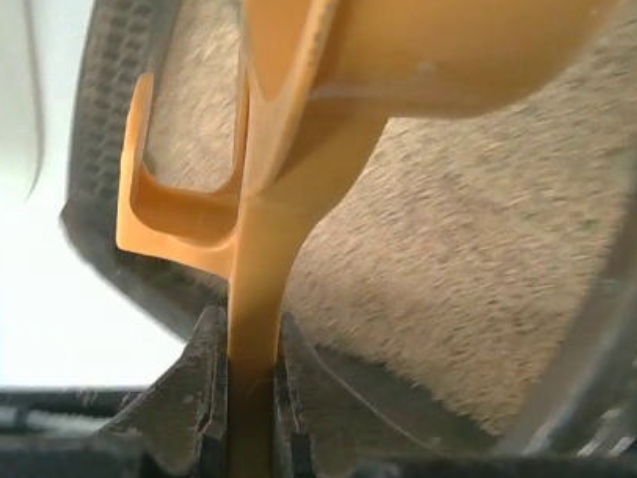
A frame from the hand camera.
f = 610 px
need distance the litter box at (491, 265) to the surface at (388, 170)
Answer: 7.3 cm
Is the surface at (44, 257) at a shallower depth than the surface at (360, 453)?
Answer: no
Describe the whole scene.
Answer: A gripper with dark jaws holds an orange plastic tool in the foreground. Behind it is a grey container filled with tan, grainy material. A plain white surface is visible on the left.
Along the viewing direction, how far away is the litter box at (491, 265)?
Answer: 31.4 cm
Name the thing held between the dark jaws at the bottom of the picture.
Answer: An orange plastic scoop handle
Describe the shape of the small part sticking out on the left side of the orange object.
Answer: It is a U-shaped hook, open at the top.
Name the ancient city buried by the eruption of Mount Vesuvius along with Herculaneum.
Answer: Pompeii
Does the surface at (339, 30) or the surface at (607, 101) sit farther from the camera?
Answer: the surface at (607, 101)
